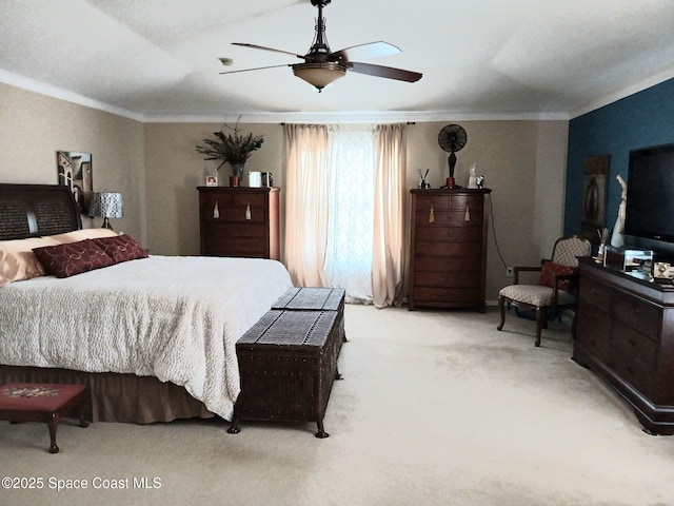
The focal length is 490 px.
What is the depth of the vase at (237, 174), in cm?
621.1
